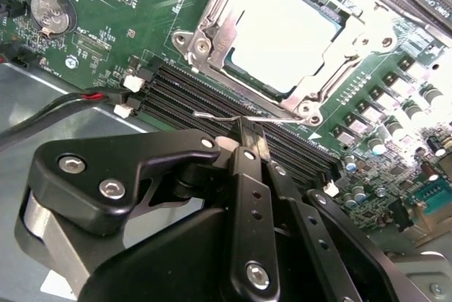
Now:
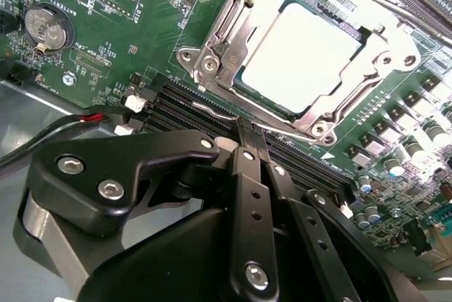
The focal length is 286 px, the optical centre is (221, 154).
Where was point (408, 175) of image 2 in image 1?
[391, 154]
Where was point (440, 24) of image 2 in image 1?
[413, 8]
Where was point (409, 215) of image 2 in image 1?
[393, 195]
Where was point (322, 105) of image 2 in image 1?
[307, 86]
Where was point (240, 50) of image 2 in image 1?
[230, 32]
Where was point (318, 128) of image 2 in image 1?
[304, 108]
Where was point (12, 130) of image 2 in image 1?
[18, 108]
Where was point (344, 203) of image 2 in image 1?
[331, 181]
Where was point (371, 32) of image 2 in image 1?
[350, 15]
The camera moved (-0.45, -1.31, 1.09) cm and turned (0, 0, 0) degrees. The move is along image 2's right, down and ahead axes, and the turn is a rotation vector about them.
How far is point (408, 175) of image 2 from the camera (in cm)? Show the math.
Match in image 1: (391, 154)
Lens distortion: small
Without the rotation = (391, 154) rotated by (0, 0, 0) degrees = (391, 154)
Parallax in y = 154 - 175 = -21 px
Pixels from centre = 154 - 154 = 0 px
Depth = (focal length × move down - pixels from centre × move ahead) / parallax = (286 × (-1.31) - 0 × 1.09) / (-21) = (-374.66 - 0) / (-21) = -374.66 / (-21) = 17.8 cm
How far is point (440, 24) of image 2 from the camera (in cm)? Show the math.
Match in image 1: (413, 8)
Lens distortion: small
Without the rotation = (413, 8) rotated by (0, 0, 0) degrees = (413, 8)
Parallax in x = 413 - 440 = -27 px
Pixels from centre = 413 - 221 = 192 px
Depth = (focal length × move right - pixels from centre × move ahead) / parallax = (286 × (-0.45) - 192 × 1.09) / (-27) = (-128.7 - 209.28) / (-27) = -337.98 / (-27) = 12.5 cm
